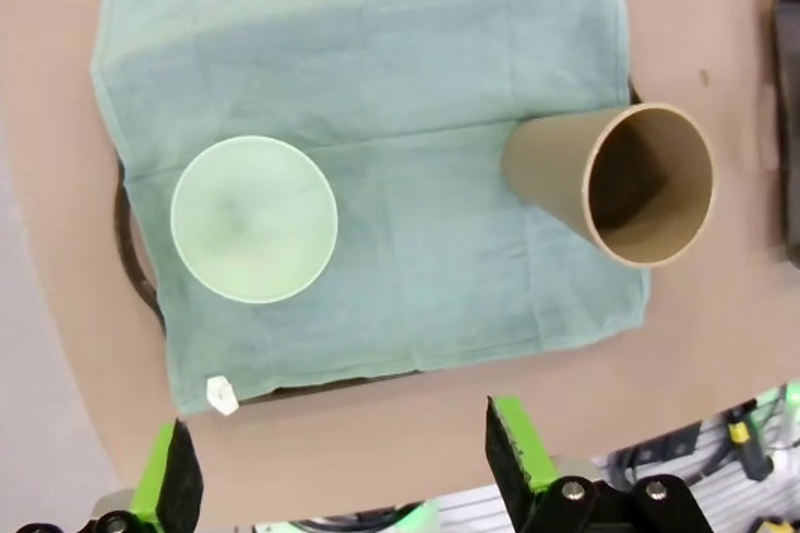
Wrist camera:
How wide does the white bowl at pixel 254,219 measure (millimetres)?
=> Somewhere near 120 millimetres.
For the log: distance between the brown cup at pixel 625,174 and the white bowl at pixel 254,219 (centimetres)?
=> 27.3 centimetres
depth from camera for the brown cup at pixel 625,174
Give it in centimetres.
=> The camera is 36.0 centimetres from the brown cup at pixel 625,174.
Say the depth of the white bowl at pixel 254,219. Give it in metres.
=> The white bowl at pixel 254,219 sits about 0.400 metres away.
